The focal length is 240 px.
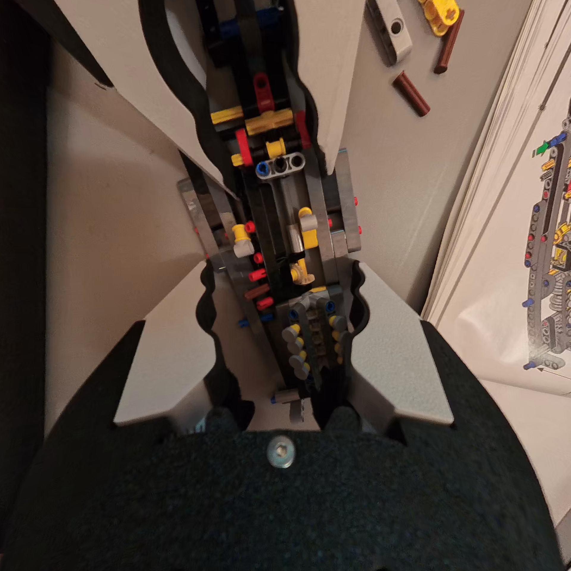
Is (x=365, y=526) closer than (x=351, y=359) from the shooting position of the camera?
Yes

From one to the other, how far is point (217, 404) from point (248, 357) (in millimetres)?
97

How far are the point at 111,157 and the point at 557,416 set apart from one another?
34.5cm

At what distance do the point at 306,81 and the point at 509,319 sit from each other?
0.171 meters

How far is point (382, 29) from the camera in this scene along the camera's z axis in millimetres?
115

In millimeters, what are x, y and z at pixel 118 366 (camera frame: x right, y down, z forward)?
(-50, 24, 72)

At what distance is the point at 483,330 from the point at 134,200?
0.224m

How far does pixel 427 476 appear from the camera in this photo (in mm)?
46

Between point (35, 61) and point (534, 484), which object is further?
point (35, 61)

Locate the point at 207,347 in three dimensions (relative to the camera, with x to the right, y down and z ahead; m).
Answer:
(-0.026, 0.020, 0.078)

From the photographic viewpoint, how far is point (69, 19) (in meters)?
0.066

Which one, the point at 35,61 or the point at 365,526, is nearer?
the point at 365,526

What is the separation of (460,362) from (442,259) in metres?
0.092

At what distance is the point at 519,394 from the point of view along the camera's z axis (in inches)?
6.80

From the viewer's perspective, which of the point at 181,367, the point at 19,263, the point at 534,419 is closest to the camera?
the point at 181,367

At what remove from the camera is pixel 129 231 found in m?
0.145

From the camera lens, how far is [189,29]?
11.8 centimetres

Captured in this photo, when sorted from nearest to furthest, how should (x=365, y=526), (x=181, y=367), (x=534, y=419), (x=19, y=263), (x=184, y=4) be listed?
(x=365, y=526), (x=181, y=367), (x=184, y=4), (x=19, y=263), (x=534, y=419)

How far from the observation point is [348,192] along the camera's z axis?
0.431 feet

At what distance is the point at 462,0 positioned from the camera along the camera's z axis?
115mm

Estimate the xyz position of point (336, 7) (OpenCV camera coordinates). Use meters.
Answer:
(0.014, -0.076, 0.066)

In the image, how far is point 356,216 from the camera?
135 mm

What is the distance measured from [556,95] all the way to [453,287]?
0.108m
